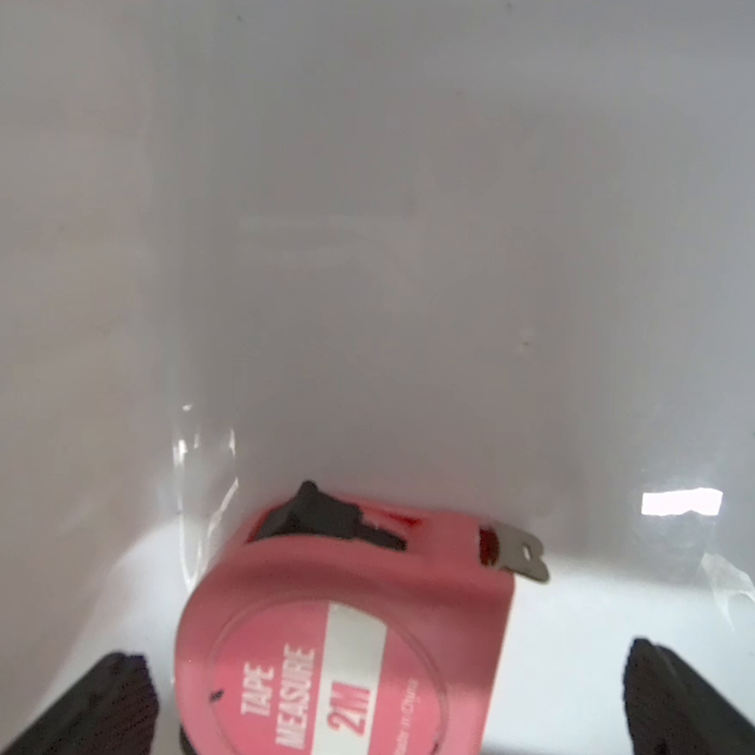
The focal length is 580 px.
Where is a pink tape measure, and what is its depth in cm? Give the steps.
Pixel: (339, 643)
Opposite edges: (191, 595), (487, 707)
Span in pixels = √((487 - 191)² + (707 - 595)²) = 316 px
True span ≈ 5.2 cm
Distance = focal length · true span / span in pixels = 580 · 5.2 / 316 = 9.5 cm
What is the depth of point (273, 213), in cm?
10.0
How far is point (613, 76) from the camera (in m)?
0.09
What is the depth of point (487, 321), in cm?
10.0
